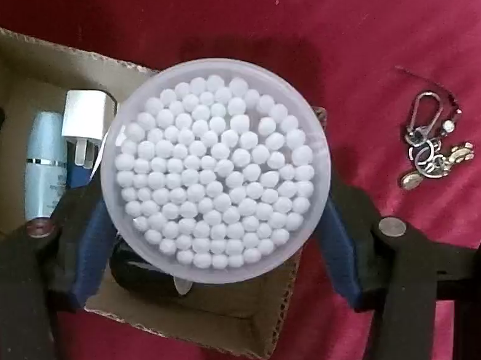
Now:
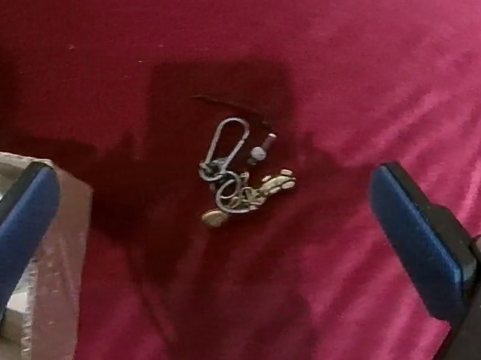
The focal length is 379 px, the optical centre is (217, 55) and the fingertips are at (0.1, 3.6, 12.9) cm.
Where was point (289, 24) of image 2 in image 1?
[463, 16]
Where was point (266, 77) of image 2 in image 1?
[449, 60]
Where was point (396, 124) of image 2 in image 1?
out of view
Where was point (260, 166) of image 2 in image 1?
[449, 137]
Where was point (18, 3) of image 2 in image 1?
out of view
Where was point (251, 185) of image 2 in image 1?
[442, 154]
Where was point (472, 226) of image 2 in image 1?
out of view
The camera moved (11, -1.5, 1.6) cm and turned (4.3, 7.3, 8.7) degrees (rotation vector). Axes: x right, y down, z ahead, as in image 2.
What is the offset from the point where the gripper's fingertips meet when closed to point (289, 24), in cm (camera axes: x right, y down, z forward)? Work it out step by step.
In image 1: (463, 16)
Lens distortion: too large to triangulate
Depth ~ 27.2 cm
Right of the camera ~ 5.3 cm
Down from the camera ~ -2.3 cm
From the fingertips = (right, down, depth) - fingertips = (5.3, -2.3, 27.2) - (0.1, 3.6, 12.9) = (5.2, -5.9, 14.3) cm
Is that point where the fingertips would close? no
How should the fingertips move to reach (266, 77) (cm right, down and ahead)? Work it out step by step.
In image 1: (449, 60)
Lens distortion: too large to triangulate
Depth ~ 25.2 cm
Right of the camera = (x - centre x) * depth / focal length = (266 - 217) * 25.2 / 379 = 3.3 cm
Down from the camera = (y - centre y) * depth / focal length = (77 - 55) * 25.2 / 379 = 1.5 cm
From the fingertips = (right, down, depth) - fingertips = (3.3, 1.5, 25.2) - (0.1, 3.6, 12.9) = (3.2, -2.1, 12.3) cm
Is that point where the fingertips would close? no
